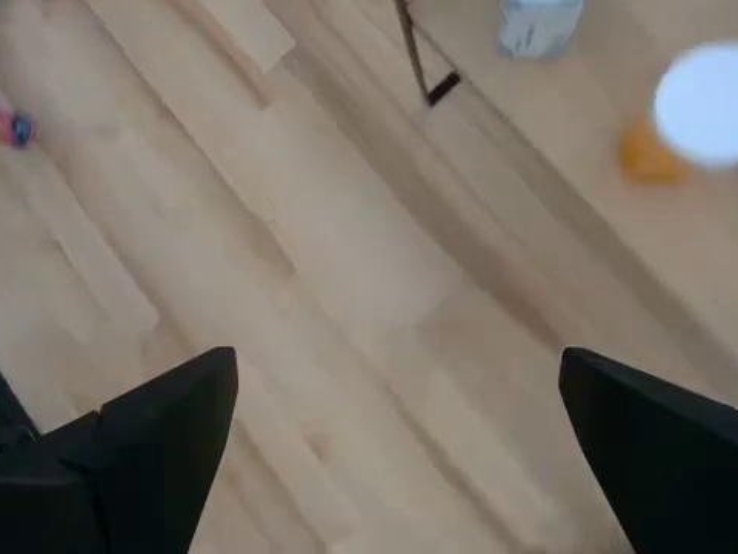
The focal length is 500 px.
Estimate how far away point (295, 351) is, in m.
0.46
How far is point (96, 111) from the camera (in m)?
0.52
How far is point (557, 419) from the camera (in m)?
0.40
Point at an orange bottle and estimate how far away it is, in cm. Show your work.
Pixel: (715, 106)
Endpoints: (673, 61), (727, 168)
Size in pixels = √((727 - 673)² + (168 - 61)²) = 120 px
Real size ≈ 4.7 cm
Distance = focal length · real size / size in pixels = 500 · 4.7 / 120 = 19.6 cm
